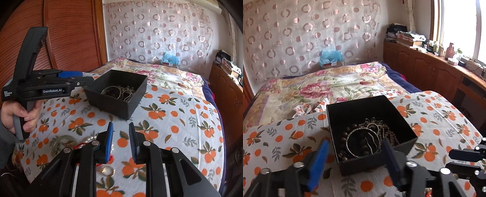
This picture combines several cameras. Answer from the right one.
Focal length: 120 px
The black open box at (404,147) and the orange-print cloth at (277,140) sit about 0.263 meters from each other.
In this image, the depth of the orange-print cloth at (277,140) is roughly 0.207 meters.
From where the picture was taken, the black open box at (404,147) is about 0.168 meters away.
